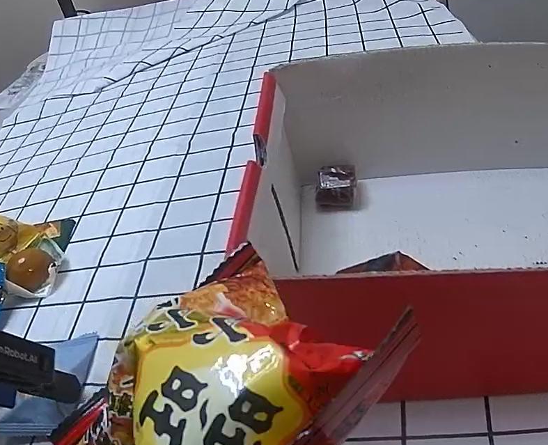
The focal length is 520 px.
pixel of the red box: <526, 313>
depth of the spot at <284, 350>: 11.3 centimetres
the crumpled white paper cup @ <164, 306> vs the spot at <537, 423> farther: not in the image
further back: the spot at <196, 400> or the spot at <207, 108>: the spot at <207, 108>
